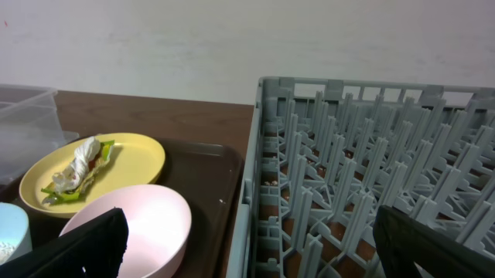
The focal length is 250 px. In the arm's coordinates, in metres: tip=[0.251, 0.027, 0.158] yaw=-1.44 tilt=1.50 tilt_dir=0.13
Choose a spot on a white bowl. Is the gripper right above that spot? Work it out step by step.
White bowl: pixel (135, 227)
Going straight down, the gripper lands: below the image
Offset right in the image ≈ -0.123 m
Offset up in the image ≈ 0.129 m
Image right, in the arm's axes = (cos(yaw), sin(yaw)) = (cos(-1.44), sin(-1.44)) = (0.130, -0.991)
Image up, in the arm's axes = (-sin(yaw), cos(yaw)) = (0.991, 0.130)
Move = offset right * image right + offset up * image up = -0.123 * (0.130, -0.991) + 0.129 * (0.991, 0.130) = (0.112, 0.139) m
New position = tip + move = (0.251, 0.027) + (0.112, 0.139) = (0.363, 0.166) m
Distance to move = sqrt(0.112^2 + 0.139^2) = 0.179 m
Lined up (within 0.02 m)? 0.179 >= 0.02, so no
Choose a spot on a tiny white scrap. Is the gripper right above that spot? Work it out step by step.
Tiny white scrap: pixel (222, 201)
Going straight down, the gripper lands: below the image
Offset right in the image ≈ -0.032 m
Offset up in the image ≈ 0.186 m
Image right, in the arm's axes = (cos(yaw), sin(yaw)) = (cos(-1.44), sin(-1.44)) = (0.130, -0.991)
Image up, in the arm's axes = (-sin(yaw), cos(yaw)) = (0.991, 0.130)
Move = offset right * image right + offset up * image up = -0.032 * (0.130, -0.991) + 0.186 * (0.991, 0.130) = (0.180, 0.056) m
New position = tip + move = (0.251, 0.027) + (0.180, 0.056) = (0.431, 0.083) m
Distance to move = sqrt(0.180^2 + 0.056^2) = 0.189 m
Lined up (within 0.02 m)? 0.189 >= 0.02, so no
